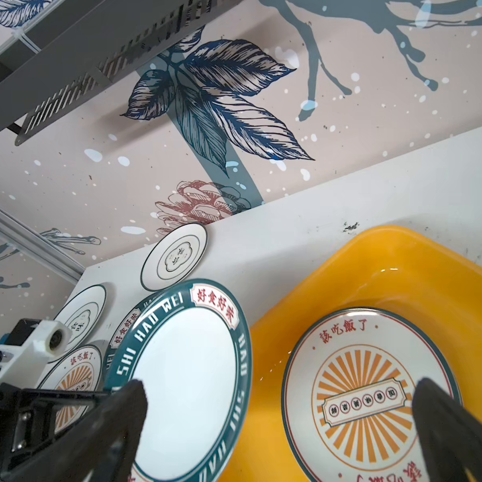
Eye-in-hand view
Q: Give the along-axis distance from the fingertip plane to the rim-lettered plate at column 186, row 347. I need it in millimetres. A rough figure will do.
A: 132 mm
Q: How far left or right of the fingertips is the rim-lettered plate at column 186, row 347 (millimetres)? A rough figure will do.
A: left by 94 mm
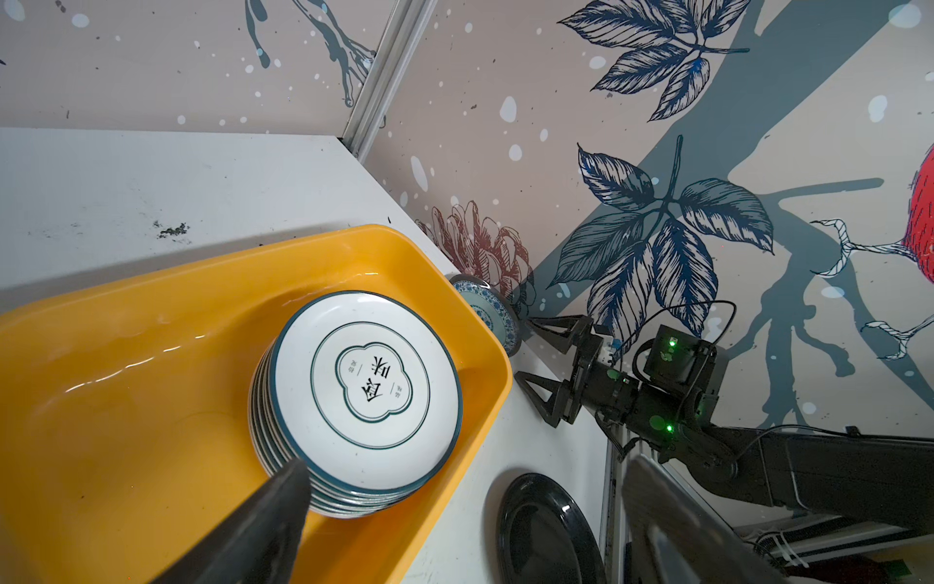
Q: Give the along-axis distance from the fingertip plane to the plain black plate at column 546, row 546. I need it in millimetres. A rough figure will do.
A: 135 mm
Q: How far left or right of the fingertips is the yellow plastic bin at column 128, row 361 (millimetres)? A rough figure will do.
A: left by 244 mm
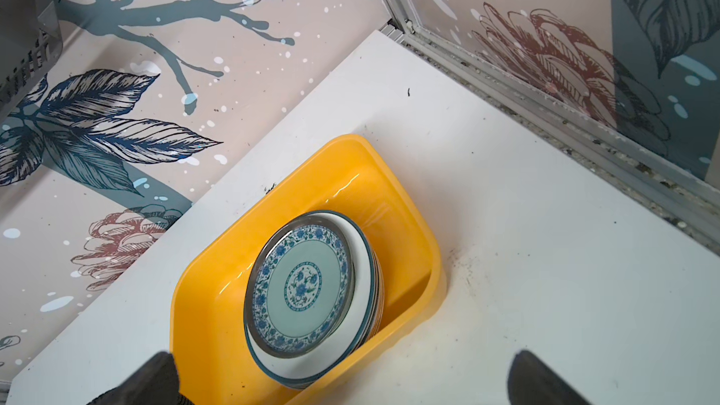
Q: Give the along-axis distance from the fingertip plane to the yellow plastic bin at column 346, row 181. I need it in millimetres. A rough figure will do.
A: 371 mm
Q: How far left or right of the fingertips is the yellow plastic bin at column 346, row 181 (millimetres)? A rough figure will do.
A: right by 3 mm
